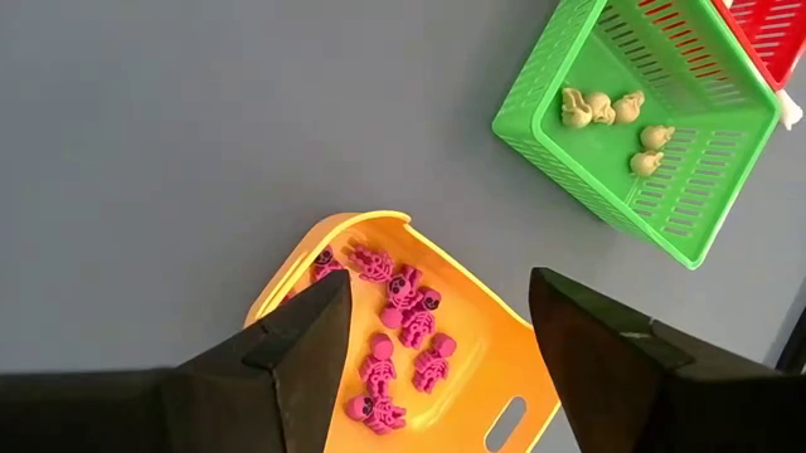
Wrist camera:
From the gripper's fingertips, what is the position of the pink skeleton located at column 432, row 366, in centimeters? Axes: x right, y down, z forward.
(0.6, 5.9, 11.8)
